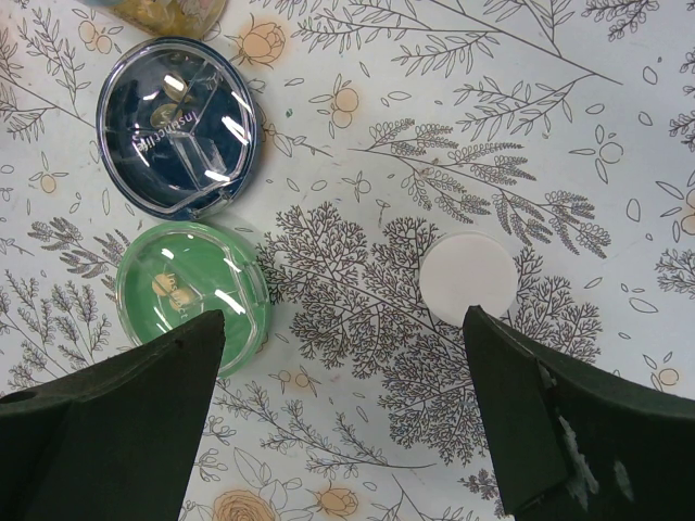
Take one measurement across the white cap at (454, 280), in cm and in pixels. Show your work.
Actual size ≈ 3.8 cm
Edges: (420, 289), (514, 265)
Apparent size = √((514 − 420)² + (289 − 265)²) = 97 px
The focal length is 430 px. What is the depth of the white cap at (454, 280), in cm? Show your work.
Depth = focal length × actual size ÷ apparent size = 430 × 3.8 ÷ 97 = 16.8 cm
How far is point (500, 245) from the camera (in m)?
0.17
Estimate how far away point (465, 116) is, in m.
0.17
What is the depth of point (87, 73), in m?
0.20
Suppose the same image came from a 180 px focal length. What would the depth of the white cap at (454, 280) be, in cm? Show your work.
Depth = focal length × actual size ÷ apparent size = 180 × 3.8 ÷ 97 = 7.1 cm
